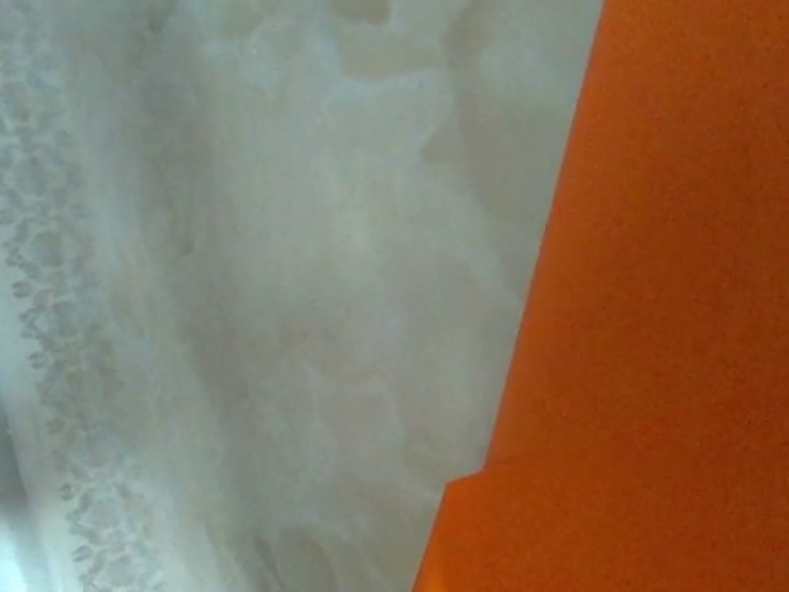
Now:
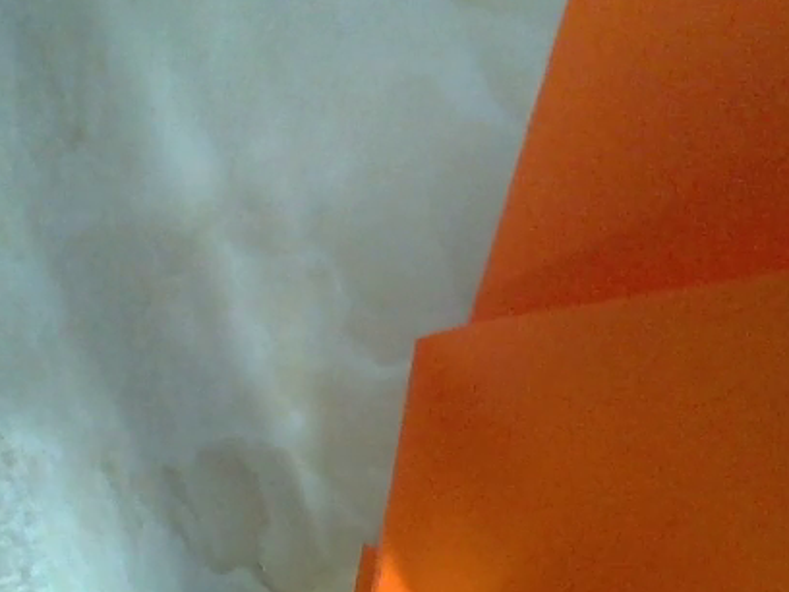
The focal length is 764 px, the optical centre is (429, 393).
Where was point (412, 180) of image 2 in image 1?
[453, 345]
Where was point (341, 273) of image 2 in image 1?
[397, 408]
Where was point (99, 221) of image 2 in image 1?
[204, 319]
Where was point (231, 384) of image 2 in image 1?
[309, 478]
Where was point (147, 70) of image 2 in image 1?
[244, 206]
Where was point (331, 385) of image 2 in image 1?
[390, 499]
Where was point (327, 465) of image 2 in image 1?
[387, 564]
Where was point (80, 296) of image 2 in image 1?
[188, 377]
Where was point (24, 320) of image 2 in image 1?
[142, 385]
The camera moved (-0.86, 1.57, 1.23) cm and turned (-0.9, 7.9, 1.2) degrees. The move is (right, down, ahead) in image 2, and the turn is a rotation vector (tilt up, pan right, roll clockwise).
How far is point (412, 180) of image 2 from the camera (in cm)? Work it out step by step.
In image 1: (453, 345)
Lens distortion: small
Corrected for the turn = (453, 345) rotated by (0.9, -7.9, -1.2) degrees = (346, 333)
Shift in y = 333 - 180 = 153 px
Pixels from centre = 333 - 393 = -60 px
Depth = (focal length * move down - pixels from centre * move ahead) / shift = (764 * 1.57 - (-60) * 1.23) / 153 = (1199.48 - (-73.8)) / 153 = 1273.28 / 153 = 8.3 cm
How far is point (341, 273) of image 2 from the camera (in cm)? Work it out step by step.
In image 1: (397, 408)
Lens distortion: small
Corrected for the turn = (397, 408) rotated by (0.9, -7.9, -1.2) degrees = (290, 398)
Shift in y = 398 - 273 = 125 px
Pixels from centre = 398 - 393 = 5 px
Depth = (focal length * move down - pixels from centre * move ahead) / shift = (764 * 1.57 - 5 * 1.23) / 125 = (1199.48 - 6.15) / 125 = 1193.33 / 125 = 9.5 cm
